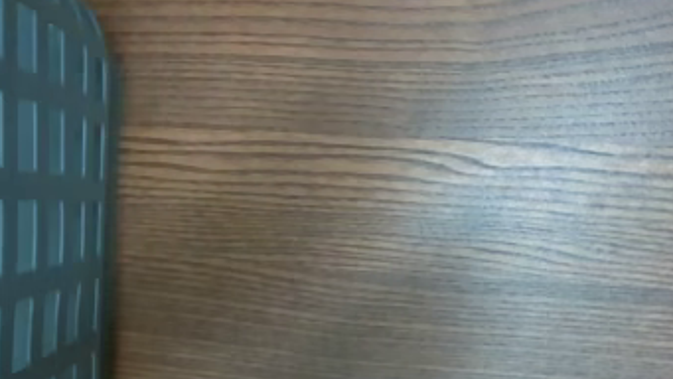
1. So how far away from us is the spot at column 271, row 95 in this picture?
about 35.5 cm
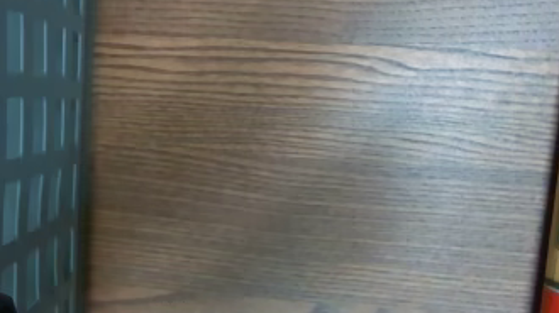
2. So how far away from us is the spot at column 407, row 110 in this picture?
about 33.7 cm
